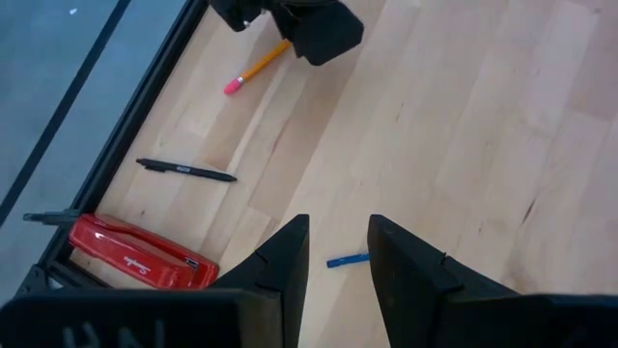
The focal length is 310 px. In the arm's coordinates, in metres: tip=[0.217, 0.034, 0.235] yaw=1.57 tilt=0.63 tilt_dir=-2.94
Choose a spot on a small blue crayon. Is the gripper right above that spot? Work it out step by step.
Small blue crayon: at (349, 260)
Going straight down, the gripper lands at: (355, 253)
Gap right in the picture: about -0.007 m
Gap up in the picture: about -0.007 m
Picture right, in the arm's axes = (cos(yaw), sin(yaw)) = (cos(1.57), sin(1.57)) = (0.001, 1.000)
Picture up, in the arm's axes = (-sin(yaw), cos(yaw)) = (-1.000, 0.001)
Move = gap right * picture right + gap up * picture up = -0.007 * (0.001, 1.000) + (-0.007) * (-1.000, 0.001) = (0.007, -0.007) m
Goal = tip + move = (0.217, 0.034) + (0.007, -0.007) = (0.224, 0.027) m
Length of the move = sqrt(0.007^2 + (-0.007)^2) = 0.010 m
Lined up (within 0.02 m)? 0.010 < 0.02, so yes
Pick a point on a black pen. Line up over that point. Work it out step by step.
Black pen: at (186, 171)
Going straight down, the gripper lands at: (355, 253)
Gap right in the picture: about -0.211 m
Gap up in the picture: about 0.104 m
Picture right, in the arm's axes = (cos(yaw), sin(yaw)) = (cos(1.57), sin(1.57)) = (0.001, 1.000)
Picture up, in the arm's axes = (-sin(yaw), cos(yaw)) = (-1.000, 0.001)
Move = gap right * picture right + gap up * picture up = -0.211 * (0.001, 1.000) + 0.104 * (-1.000, 0.001) = (-0.104, -0.211) m
Goal = tip + move = (0.217, 0.034) + (-0.104, -0.211) = (0.113, -0.177) m
Length of the move = sqrt((-0.104)^2 + (-0.211)^2) = 0.235 m
Already lined up (within 0.02 m)? 0.235 >= 0.02, so no
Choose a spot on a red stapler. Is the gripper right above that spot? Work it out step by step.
Red stapler: at (135, 253)
Going straight down, the gripper lands at: (355, 253)
Gap right in the picture: about -0.232 m
Gap up in the picture: about -0.001 m
Picture right, in the arm's axes = (cos(yaw), sin(yaw)) = (cos(1.57), sin(1.57)) = (0.001, 1.000)
Picture up, in the arm's axes = (-sin(yaw), cos(yaw)) = (-1.000, 0.001)
Move = gap right * picture right + gap up * picture up = -0.232 * (0.001, 1.000) + (-0.001) * (-1.000, 0.001) = (0.001, -0.232) m
Goal = tip + move = (0.217, 0.034) + (0.001, -0.232) = (0.218, -0.198) m
Length of the move = sqrt(0.001^2 + (-0.232)^2) = 0.232 m
Lined up (within 0.02 m)? 0.232 >= 0.02, so no
